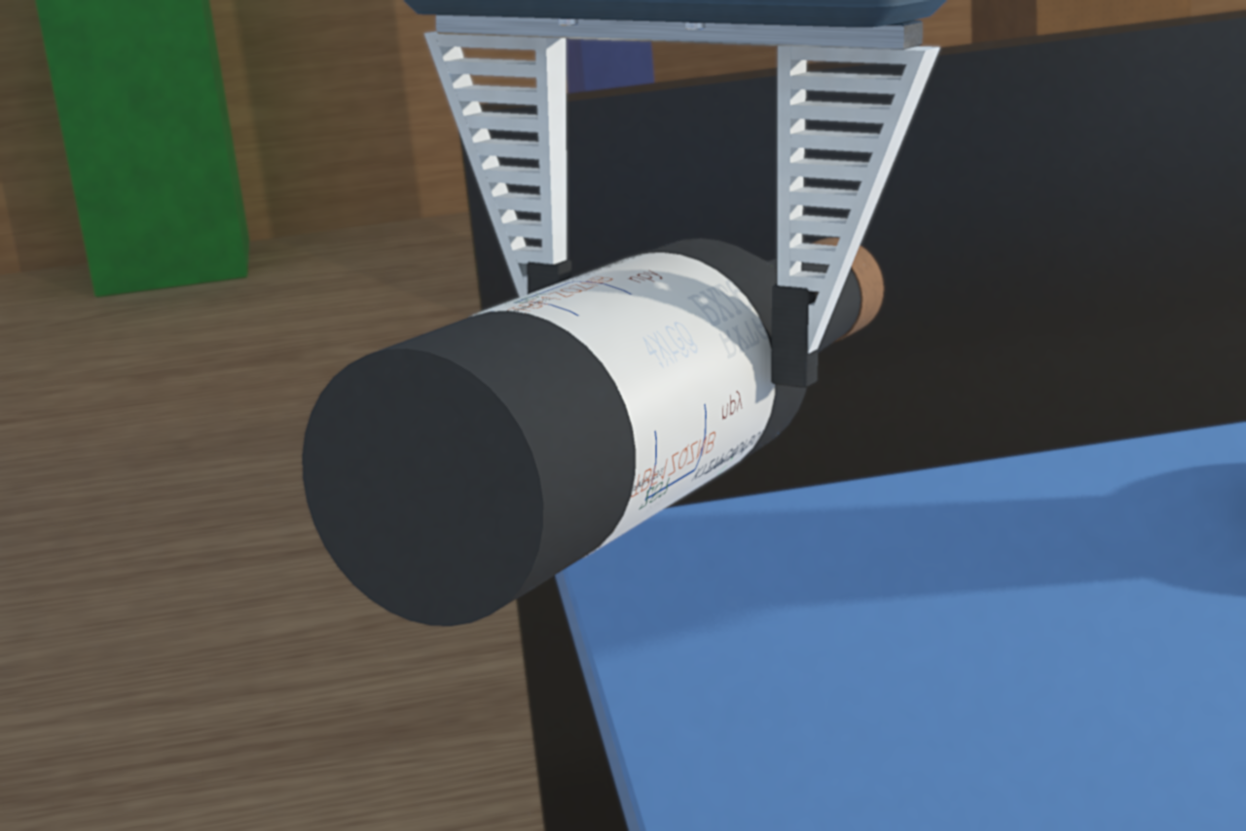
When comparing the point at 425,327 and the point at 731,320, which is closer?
the point at 731,320

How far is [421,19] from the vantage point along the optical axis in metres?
3.488

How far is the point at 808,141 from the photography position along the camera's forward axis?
0.469 m

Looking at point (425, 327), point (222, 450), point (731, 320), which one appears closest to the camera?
point (731, 320)

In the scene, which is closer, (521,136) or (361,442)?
(361,442)

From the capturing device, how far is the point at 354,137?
11.627ft

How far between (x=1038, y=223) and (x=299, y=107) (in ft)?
8.207

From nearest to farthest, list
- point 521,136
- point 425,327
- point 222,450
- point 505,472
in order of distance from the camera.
point 505,472
point 521,136
point 222,450
point 425,327

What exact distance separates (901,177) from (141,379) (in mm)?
2017

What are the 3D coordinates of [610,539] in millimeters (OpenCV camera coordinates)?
(-3, 28, 443)

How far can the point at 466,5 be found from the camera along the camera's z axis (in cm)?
48.2

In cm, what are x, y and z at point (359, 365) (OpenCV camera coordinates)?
(-5.5, -1.0, 40.8)

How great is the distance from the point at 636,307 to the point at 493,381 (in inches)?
2.65

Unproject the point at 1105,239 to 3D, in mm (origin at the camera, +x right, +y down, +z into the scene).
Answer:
(293, -107, 1196)

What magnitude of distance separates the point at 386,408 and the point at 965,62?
0.799m

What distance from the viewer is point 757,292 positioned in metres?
0.498

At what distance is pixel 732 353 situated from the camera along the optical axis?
0.473 m

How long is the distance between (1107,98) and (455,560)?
847 mm

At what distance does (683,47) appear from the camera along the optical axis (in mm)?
3591

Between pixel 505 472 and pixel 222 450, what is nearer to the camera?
pixel 505 472

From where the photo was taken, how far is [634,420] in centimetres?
42.9

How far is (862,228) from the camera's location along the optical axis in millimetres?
474

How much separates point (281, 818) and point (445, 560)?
4.940 feet
